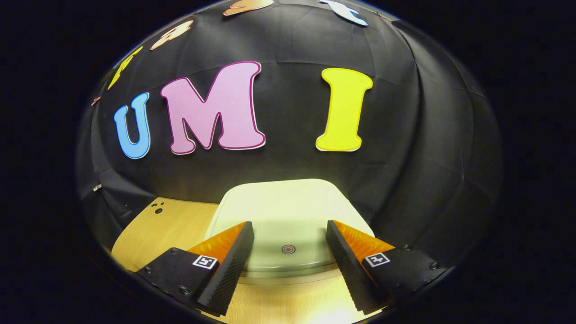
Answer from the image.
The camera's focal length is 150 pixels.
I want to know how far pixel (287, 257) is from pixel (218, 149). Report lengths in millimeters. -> ~410 millimeters
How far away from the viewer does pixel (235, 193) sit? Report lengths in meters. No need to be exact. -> ~0.24 meters
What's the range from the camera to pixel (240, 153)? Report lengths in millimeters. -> ~438 millimeters
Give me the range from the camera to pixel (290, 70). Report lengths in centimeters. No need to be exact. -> ~31 centimeters
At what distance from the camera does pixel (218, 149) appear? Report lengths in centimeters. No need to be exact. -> ~42 centimeters
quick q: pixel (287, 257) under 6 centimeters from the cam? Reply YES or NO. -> NO
